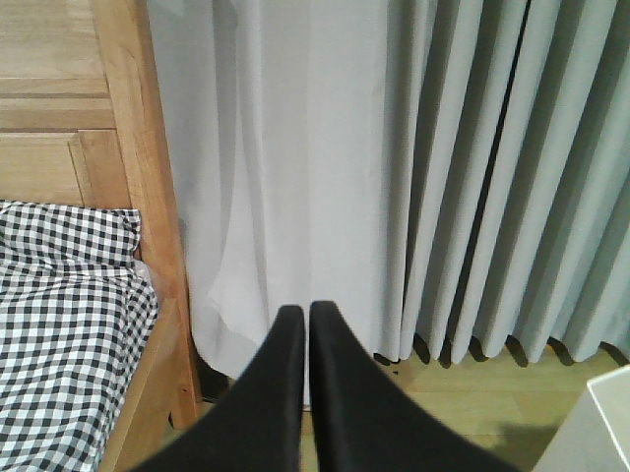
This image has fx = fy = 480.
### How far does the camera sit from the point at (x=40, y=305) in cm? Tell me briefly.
In camera coordinates, the point at (x=40, y=305) has a depth of 71.2 centimetres.

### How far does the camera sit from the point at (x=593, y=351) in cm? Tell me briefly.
In camera coordinates, the point at (x=593, y=351) has a depth of 133.2 centimetres.

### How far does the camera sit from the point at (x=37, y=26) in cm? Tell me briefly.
In camera coordinates, the point at (x=37, y=26) has a depth of 73.4 centimetres.

